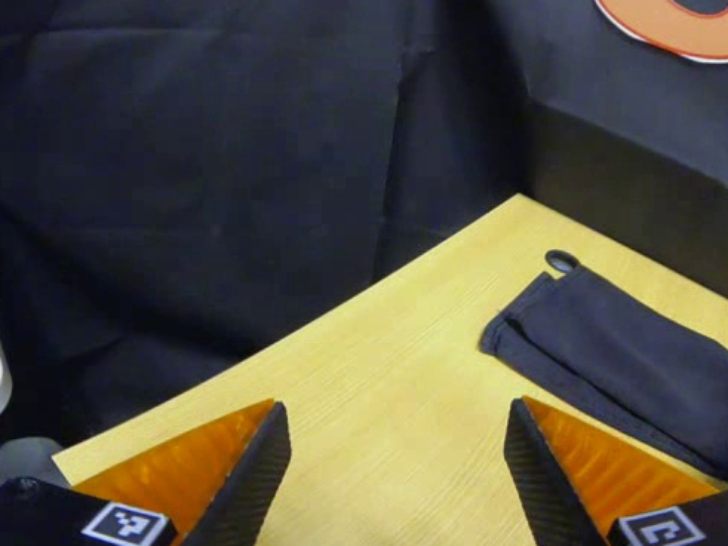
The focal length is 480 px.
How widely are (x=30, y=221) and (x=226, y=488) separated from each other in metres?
0.74

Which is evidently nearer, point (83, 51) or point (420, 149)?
point (83, 51)

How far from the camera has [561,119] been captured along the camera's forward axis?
60.7cm

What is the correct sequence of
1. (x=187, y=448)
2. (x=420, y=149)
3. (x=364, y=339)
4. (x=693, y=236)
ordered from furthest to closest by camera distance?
(x=420, y=149) > (x=693, y=236) > (x=364, y=339) > (x=187, y=448)

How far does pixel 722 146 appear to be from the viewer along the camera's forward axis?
0.47 metres

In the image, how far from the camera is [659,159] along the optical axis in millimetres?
540

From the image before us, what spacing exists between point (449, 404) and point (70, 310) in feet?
2.43

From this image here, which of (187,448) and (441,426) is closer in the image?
(187,448)

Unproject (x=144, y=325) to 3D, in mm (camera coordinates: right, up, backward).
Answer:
(-449, -130, -895)

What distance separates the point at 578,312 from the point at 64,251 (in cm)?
78.0

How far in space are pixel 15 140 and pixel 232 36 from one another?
36.0 cm

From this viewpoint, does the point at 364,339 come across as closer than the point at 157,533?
No

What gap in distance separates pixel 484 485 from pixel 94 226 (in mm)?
690

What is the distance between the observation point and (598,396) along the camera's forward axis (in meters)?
0.40

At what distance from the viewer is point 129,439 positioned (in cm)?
31.9

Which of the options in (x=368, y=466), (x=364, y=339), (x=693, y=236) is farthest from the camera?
(x=693, y=236)

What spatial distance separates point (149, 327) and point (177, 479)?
0.90 metres

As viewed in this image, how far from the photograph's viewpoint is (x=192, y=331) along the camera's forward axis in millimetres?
938

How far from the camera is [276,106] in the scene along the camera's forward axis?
0.66m

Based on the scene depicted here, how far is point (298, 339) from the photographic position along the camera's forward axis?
1.386 ft

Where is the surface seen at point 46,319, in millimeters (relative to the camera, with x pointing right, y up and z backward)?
(-608, -118, -759)

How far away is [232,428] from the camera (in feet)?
0.44

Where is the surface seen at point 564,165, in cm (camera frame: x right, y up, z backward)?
(30.2, 18.1, -65.4)
